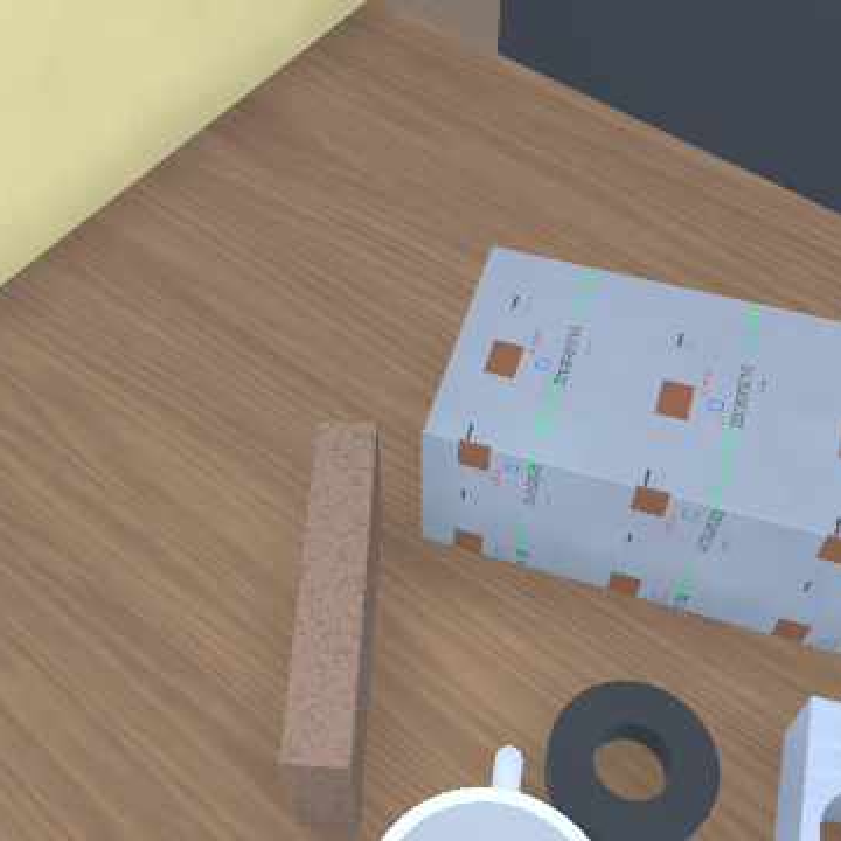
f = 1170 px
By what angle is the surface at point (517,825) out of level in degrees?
87°.
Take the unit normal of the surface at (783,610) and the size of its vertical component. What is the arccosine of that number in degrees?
90°.
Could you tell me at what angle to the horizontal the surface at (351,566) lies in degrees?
1°.
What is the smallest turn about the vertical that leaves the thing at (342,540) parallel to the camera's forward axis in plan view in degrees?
2°.
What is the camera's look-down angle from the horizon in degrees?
55°.
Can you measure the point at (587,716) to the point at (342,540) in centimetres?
12.8 cm.
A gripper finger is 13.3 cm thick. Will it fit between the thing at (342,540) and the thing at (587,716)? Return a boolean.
False
